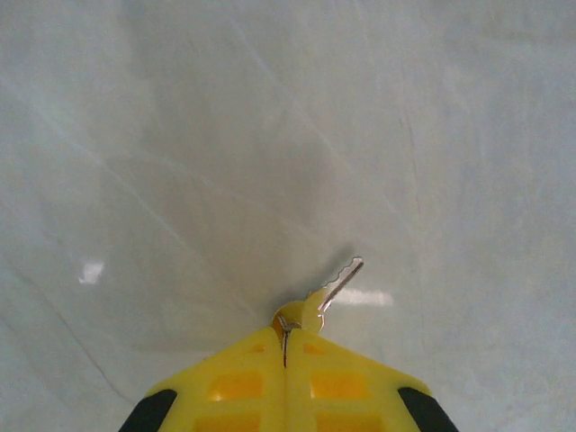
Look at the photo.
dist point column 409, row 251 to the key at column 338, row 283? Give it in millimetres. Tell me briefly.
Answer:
About 21 mm apart.
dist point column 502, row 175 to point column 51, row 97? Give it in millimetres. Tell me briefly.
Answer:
About 103 mm apart.
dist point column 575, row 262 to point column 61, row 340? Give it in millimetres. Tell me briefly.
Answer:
About 146 mm apart.
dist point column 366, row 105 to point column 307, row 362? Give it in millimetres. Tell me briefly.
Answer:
About 56 mm apart.
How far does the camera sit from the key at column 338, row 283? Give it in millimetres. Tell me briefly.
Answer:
Depth: 93 mm.
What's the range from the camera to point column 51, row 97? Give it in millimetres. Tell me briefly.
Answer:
65 mm from the camera.
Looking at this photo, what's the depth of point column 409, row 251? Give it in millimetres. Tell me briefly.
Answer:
Looks like 94 mm.
